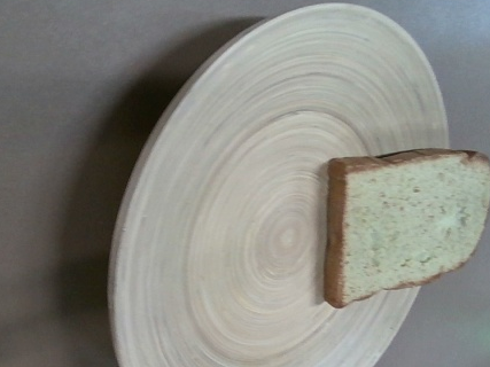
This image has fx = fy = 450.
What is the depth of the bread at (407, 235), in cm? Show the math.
Real size ≈ 10.9 cm
Opposite edges: (407, 151), (407, 286)
Size in the image = 286 - 151 = 135 px
Depth = focal length · real size / size in the image = 450 · 10.9 / 135 = 36.3 cm
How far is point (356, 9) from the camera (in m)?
0.248
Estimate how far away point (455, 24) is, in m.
0.377
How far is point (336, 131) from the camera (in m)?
0.307
